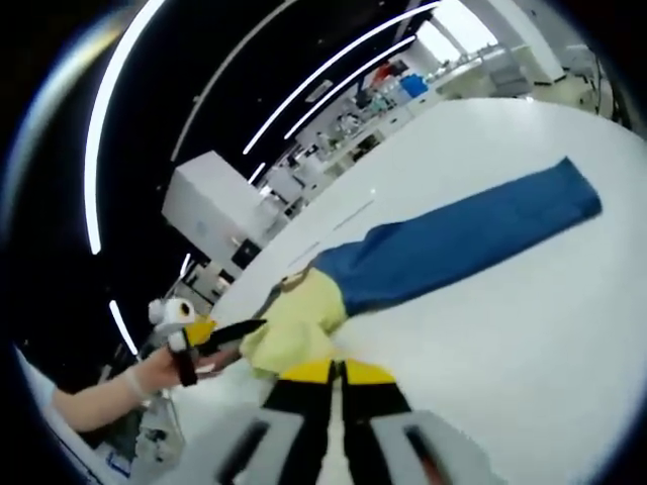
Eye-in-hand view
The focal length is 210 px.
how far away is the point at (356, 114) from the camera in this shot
Somewhere near 16.3 feet.
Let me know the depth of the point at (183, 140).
6.8 feet, roughly.
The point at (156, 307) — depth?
The point at (156, 307) sits about 0.8 feet away.
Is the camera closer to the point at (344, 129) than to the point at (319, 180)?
No.
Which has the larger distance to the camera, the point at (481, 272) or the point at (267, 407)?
It's the point at (481, 272).
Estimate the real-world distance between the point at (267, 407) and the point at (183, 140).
Roughly 11.0 feet in a straight line.
